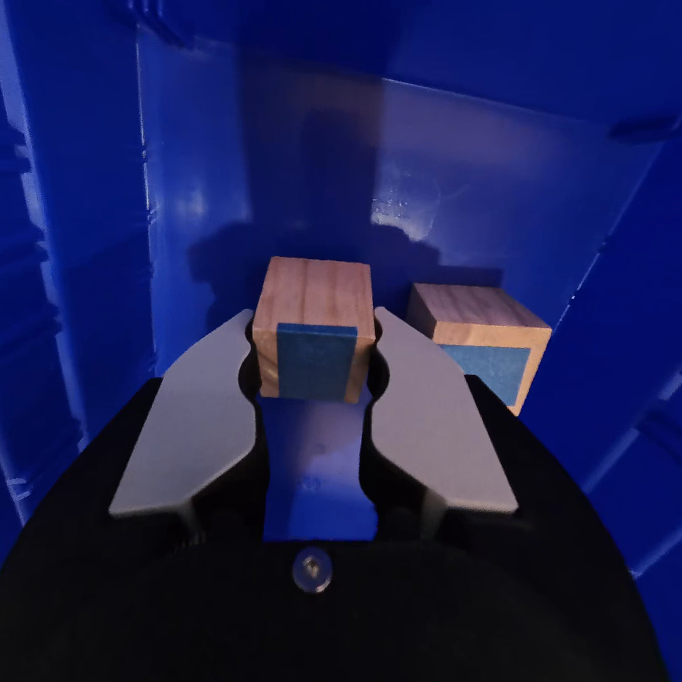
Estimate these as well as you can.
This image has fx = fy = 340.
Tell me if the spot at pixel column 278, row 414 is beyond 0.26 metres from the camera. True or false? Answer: False.
